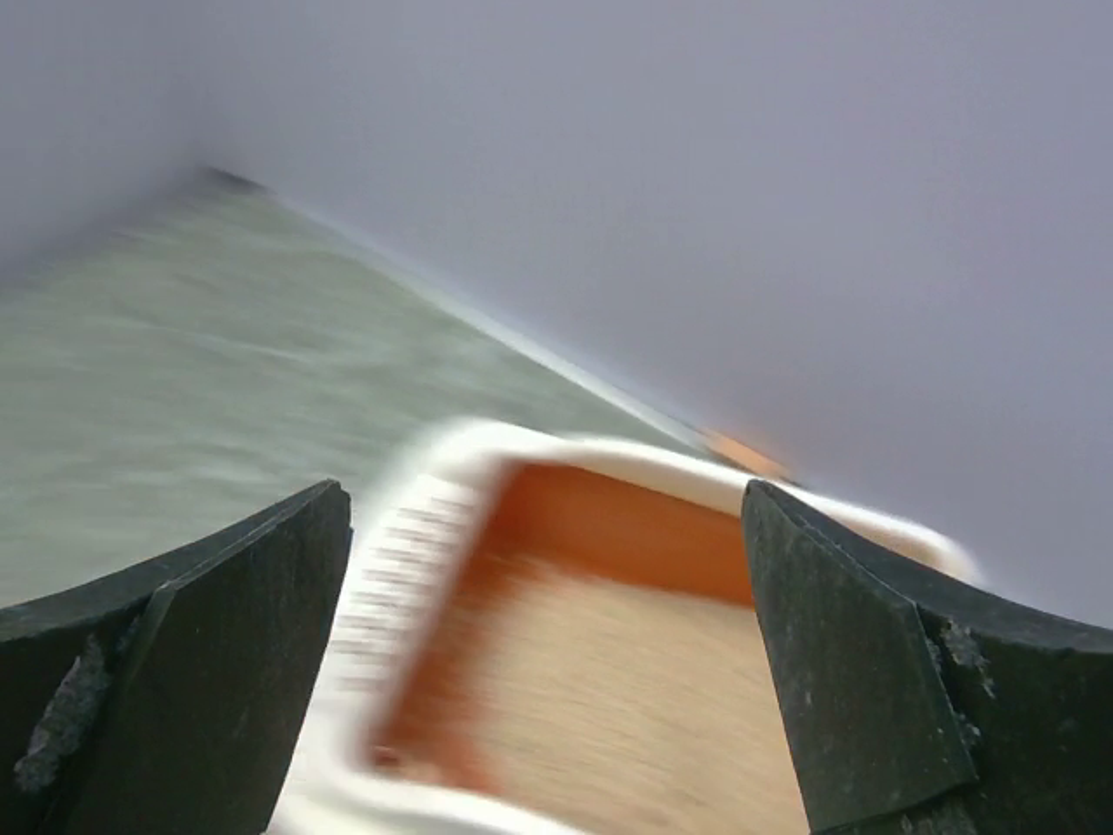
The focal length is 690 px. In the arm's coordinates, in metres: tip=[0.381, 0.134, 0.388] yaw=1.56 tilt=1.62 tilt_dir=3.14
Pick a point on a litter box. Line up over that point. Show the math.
Litter box: pixel (613, 512)
Spot straight below the gripper: below the picture
Error right in the picture ≈ 0.063 m
Error up in the picture ≈ 0.199 m
Picture right, in the arm's axes = (cos(yaw), sin(yaw)) = (cos(1.56), sin(1.56)) = (0.011, 1.000)
Picture up, in the arm's axes = (-sin(yaw), cos(yaw)) = (-1.000, 0.011)
Move = error right * picture right + error up * picture up = 0.063 * (0.011, 1.000) + 0.199 * (-1.000, 0.011) = (-0.198, 0.065) m
Target = tip + move = (0.381, 0.134) + (-0.198, 0.065) = (0.183, 0.199) m
Distance to move = sqrt((-0.198)^2 + 0.065^2) = 0.208 m
Already lined up (within 0.02 m)? 0.208 >= 0.02, so no
